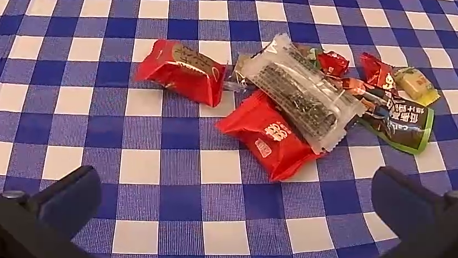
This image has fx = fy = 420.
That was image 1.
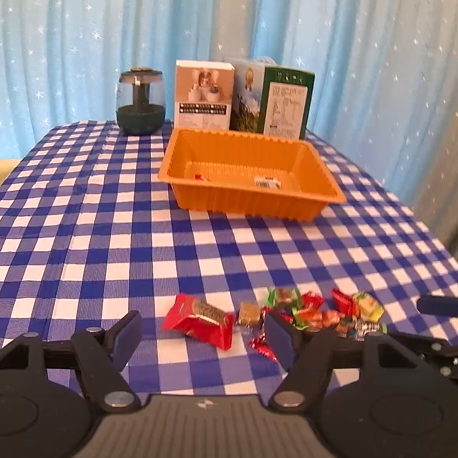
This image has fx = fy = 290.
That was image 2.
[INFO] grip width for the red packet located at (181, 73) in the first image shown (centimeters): 4
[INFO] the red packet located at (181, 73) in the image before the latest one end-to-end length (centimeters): 6
